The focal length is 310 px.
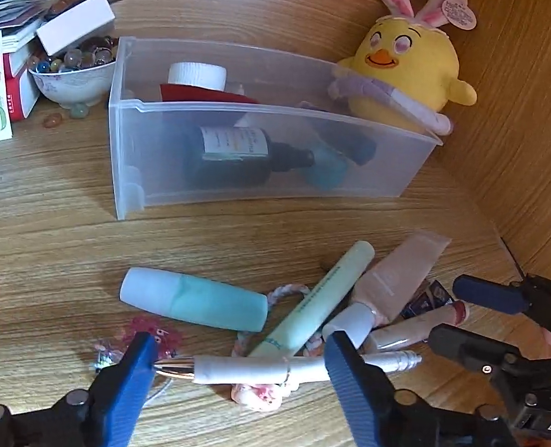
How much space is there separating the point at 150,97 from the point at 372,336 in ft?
0.925

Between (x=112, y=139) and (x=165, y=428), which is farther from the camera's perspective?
(x=112, y=139)

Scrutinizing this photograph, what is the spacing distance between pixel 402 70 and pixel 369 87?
0.052 meters

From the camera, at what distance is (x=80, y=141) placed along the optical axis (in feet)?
0.711

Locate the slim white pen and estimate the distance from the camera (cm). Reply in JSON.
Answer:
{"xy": [267, 369], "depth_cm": 11.0}

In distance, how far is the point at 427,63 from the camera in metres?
0.296

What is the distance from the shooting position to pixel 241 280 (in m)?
0.168

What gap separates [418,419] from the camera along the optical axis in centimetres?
6.0

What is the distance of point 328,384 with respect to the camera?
0.453 feet

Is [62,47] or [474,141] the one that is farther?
[474,141]

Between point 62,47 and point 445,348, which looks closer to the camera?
point 445,348

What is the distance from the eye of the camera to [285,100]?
335mm

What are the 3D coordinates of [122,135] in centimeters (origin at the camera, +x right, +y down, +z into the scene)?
(-7.4, -4.6, 13.5)

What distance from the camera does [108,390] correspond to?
67 millimetres

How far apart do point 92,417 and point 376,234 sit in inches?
8.79

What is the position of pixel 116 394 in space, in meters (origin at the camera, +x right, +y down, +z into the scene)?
(-0.043, 0.046, 0.066)

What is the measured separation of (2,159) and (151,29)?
0.734 feet

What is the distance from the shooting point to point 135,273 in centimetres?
13.7
